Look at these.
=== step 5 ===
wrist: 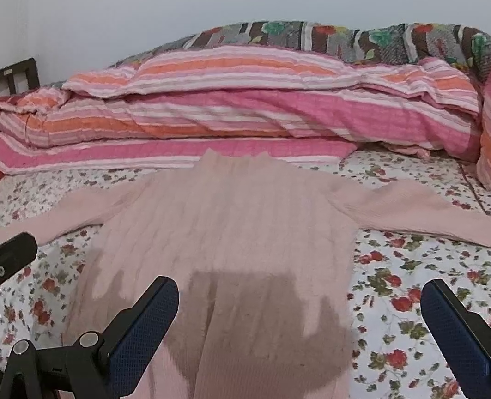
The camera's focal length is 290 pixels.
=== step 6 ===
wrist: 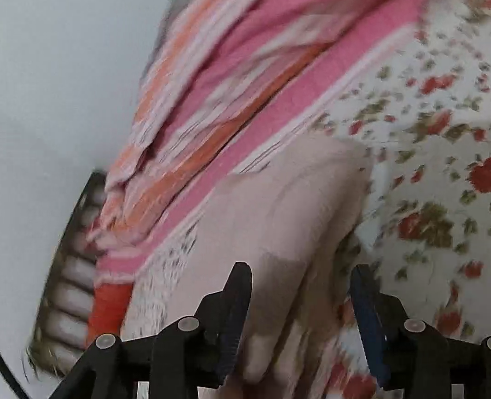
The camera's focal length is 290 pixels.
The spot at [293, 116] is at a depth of 13.3 inches.
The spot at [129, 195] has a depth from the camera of 28.2 inches.
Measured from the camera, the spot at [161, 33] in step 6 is 19.8 inches away.
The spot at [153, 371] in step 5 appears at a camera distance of 9.0 inches.
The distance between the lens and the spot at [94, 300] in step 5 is 11.7 inches.
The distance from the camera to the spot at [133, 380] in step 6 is 2.8 inches.
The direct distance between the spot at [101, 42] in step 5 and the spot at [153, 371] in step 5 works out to 40.9 inches.
